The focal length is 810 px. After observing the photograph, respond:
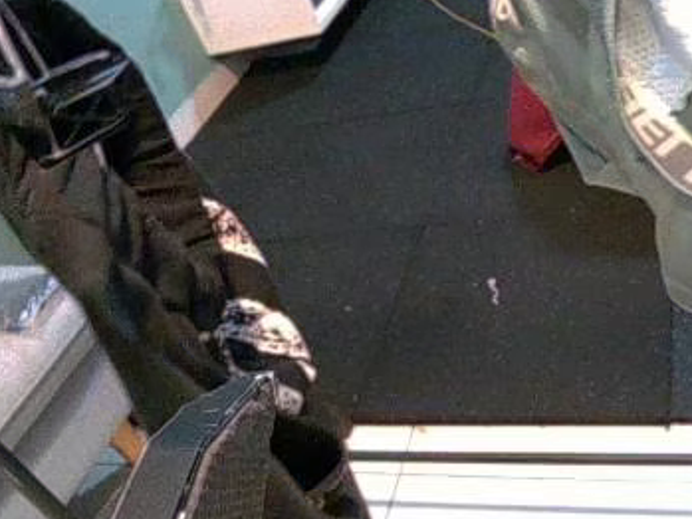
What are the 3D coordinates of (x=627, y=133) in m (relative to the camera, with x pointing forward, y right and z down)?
(0.319, 0.112, -0.050)

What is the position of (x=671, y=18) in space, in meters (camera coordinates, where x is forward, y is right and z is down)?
(0.290, 0.118, -0.088)

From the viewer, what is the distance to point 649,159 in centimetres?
31.2

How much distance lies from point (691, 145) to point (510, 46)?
14.6 cm

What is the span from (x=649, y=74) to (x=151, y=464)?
275mm

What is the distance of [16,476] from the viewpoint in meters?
0.710

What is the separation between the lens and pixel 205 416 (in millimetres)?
97

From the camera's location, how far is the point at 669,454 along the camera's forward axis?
0.929 meters

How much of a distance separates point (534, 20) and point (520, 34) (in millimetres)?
15

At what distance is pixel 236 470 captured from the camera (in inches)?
3.67

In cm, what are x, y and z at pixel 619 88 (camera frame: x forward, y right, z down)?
(31.5, 10.7, -6.7)

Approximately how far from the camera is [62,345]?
107.7 cm

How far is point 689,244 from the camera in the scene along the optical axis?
323mm

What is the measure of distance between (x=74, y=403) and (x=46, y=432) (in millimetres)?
51

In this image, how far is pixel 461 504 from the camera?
1.024 m

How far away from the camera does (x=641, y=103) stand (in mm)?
311
